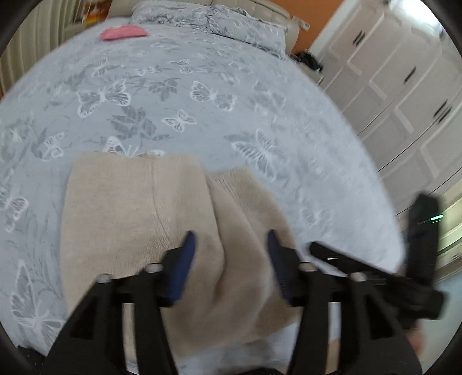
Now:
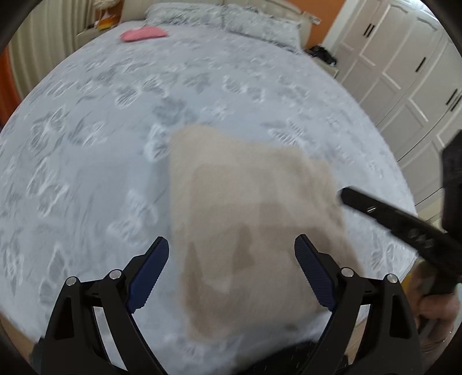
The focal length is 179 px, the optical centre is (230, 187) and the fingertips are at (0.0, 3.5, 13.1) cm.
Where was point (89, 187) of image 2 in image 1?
[46, 204]
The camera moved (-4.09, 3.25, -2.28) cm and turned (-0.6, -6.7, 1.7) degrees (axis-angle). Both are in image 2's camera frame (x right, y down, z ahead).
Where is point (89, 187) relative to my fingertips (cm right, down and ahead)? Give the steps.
Same point in image 1: (46, 204)
Lens distortion: too large to triangulate
Estimated depth ≈ 20.9 cm
Right of the camera ≈ -21.4 cm
Down from the camera ≈ -0.1 cm
From the fingertips = (right, down, depth) − fingertips = (-21.4, -0.1, 20.9) − (0.0, 3.5, 13.1) = (-21.4, -3.6, 7.8) cm
If I closed now, would that point be between the fingertips? no
